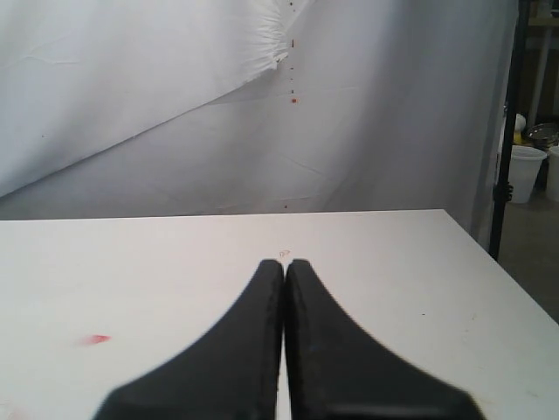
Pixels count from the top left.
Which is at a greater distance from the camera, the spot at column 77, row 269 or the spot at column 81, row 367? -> The spot at column 77, row 269
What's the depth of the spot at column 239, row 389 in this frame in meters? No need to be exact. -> 0.06 m
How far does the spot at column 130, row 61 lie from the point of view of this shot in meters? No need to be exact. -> 0.91 m
